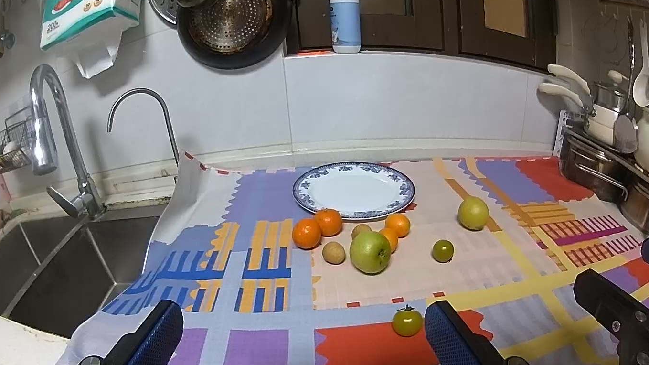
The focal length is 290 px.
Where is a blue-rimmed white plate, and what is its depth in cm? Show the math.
Position in the image: (354, 191)
Endpoints: (292, 193), (414, 190)
Size in the image = √((414 - 292)² + (193 - 190)²) = 122 px
Actual size ≈ 21.7 cm
Distance = focal length × actual size / size in the image = 290 × 21.7 / 122 = 51.6 cm
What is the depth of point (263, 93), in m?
0.55
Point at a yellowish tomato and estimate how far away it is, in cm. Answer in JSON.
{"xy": [406, 321], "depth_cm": 25.3}
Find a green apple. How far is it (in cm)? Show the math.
Position in the image: (369, 252)
Endpoints: (370, 230), (370, 274)
Size in the image = 274 - 230 = 44 px
Actual size ≈ 5.1 cm
Distance = focal length × actual size / size in the image = 290 × 5.1 / 44 = 33.6 cm
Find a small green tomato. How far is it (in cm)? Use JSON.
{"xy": [442, 251], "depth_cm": 33.8}
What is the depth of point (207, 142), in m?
0.61
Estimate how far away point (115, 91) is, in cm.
52.9
